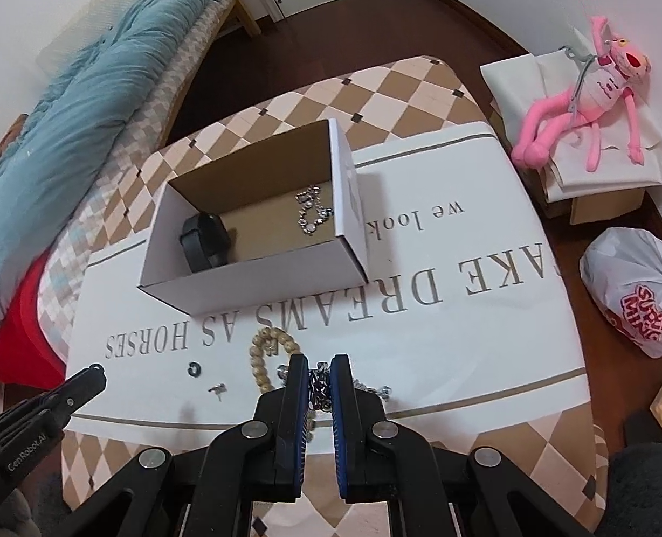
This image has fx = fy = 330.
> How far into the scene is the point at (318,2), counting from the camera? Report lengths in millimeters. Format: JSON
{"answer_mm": 1695}
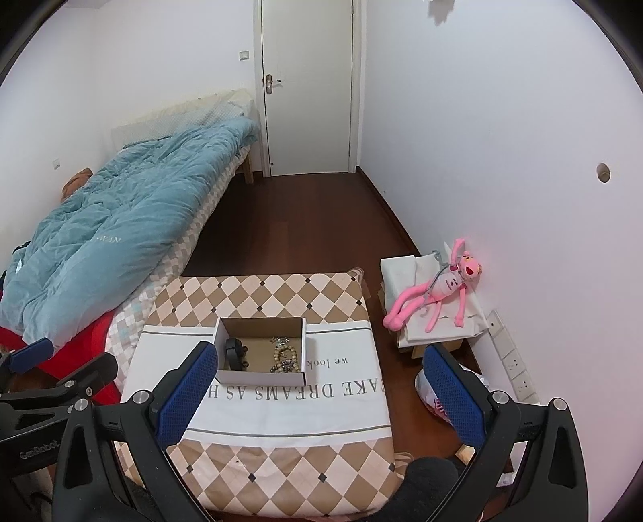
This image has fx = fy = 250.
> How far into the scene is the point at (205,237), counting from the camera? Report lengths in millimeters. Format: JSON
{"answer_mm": 1600}
